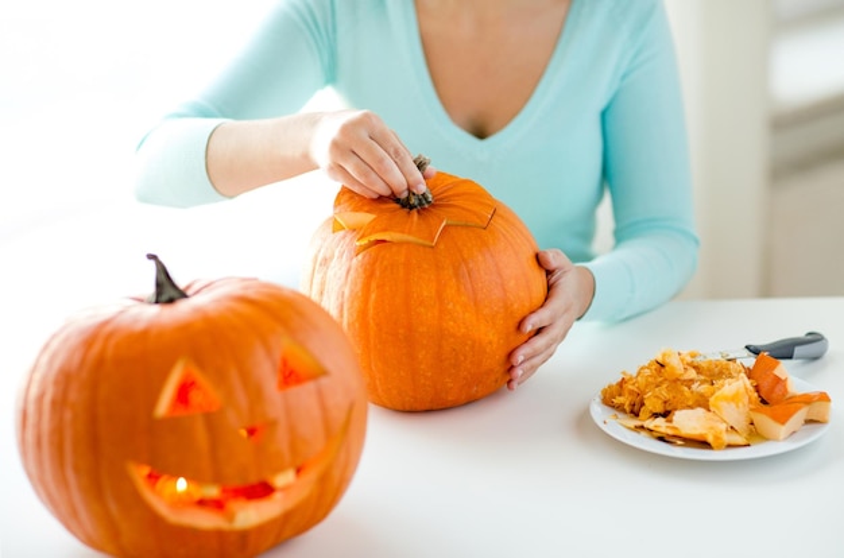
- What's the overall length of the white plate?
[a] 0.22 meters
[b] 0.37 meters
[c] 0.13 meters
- a
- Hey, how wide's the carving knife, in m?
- 0.02 meters
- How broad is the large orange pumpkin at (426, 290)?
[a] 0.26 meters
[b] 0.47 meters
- a
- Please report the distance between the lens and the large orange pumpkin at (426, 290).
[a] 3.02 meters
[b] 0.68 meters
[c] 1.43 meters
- c
